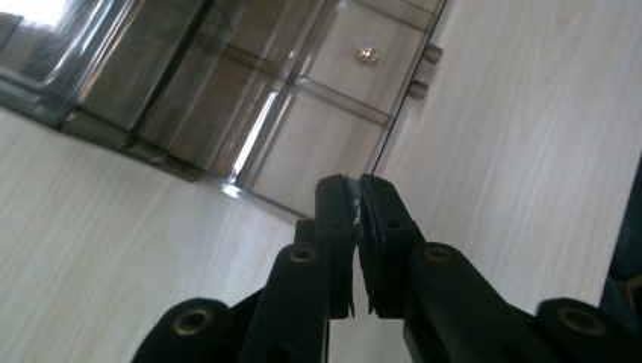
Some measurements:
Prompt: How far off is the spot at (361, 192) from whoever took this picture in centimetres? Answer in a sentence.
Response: The depth at the spot at (361, 192) is 9.7 centimetres.

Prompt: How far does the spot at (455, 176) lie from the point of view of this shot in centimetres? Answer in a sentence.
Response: The range from the camera to the spot at (455, 176) is 20.3 centimetres.

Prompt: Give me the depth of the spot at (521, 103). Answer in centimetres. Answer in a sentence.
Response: The estimated depth of the spot at (521, 103) from the camera is 21.1 centimetres.

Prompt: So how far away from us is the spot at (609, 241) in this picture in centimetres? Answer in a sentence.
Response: The camera is separated from the spot at (609, 241) by 19.8 centimetres.

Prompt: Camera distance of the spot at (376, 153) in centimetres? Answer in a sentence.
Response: The depth of the spot at (376, 153) is 20.3 centimetres.

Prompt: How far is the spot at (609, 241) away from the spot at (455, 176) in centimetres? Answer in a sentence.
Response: The direct distance between the spot at (609, 241) and the spot at (455, 176) works out to 10.1 centimetres.

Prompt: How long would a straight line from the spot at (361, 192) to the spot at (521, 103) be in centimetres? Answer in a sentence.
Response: From the spot at (361, 192) to the spot at (521, 103) it is 17.2 centimetres.

